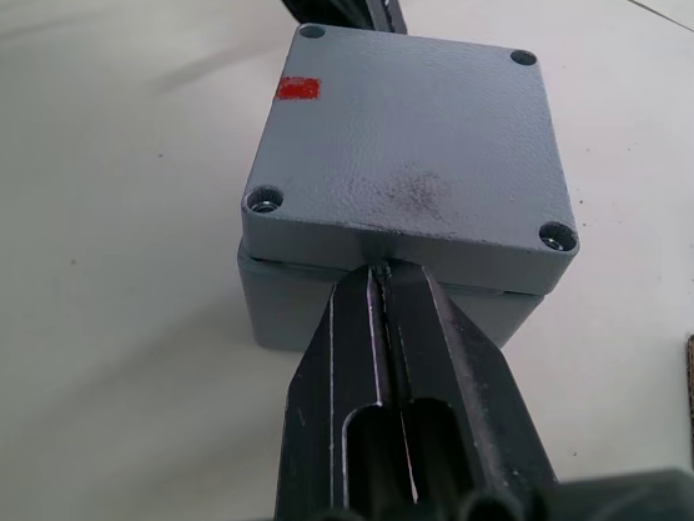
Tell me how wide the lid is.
6.7 cm.
